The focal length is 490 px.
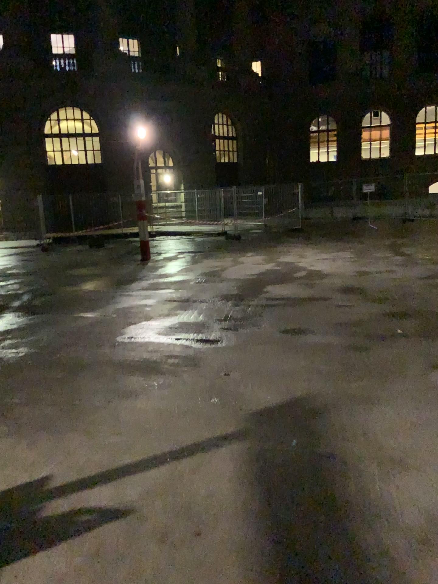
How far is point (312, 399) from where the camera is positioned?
3074 mm

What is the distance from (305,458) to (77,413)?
1.46m

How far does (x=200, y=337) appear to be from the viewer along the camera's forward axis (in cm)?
468

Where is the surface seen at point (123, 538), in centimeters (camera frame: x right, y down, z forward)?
(-36, 97, 187)

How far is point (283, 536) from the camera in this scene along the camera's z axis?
1.83 m

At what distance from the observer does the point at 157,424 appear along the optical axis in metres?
2.81

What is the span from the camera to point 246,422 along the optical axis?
2.79 metres

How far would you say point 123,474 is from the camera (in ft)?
7.54

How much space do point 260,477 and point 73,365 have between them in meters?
2.23

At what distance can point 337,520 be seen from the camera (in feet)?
6.27

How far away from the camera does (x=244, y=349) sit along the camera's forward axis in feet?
14.0

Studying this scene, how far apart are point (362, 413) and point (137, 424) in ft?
4.33

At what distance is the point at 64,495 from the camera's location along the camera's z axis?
7.11 ft

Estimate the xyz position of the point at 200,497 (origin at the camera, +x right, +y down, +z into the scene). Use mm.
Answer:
(-75, 912, 2094)

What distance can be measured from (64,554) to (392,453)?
60.7 inches

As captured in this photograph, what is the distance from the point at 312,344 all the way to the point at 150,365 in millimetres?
1435

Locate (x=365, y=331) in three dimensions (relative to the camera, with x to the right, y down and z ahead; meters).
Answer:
(1.40, 0.43, 4.62)

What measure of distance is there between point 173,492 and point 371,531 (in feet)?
2.73
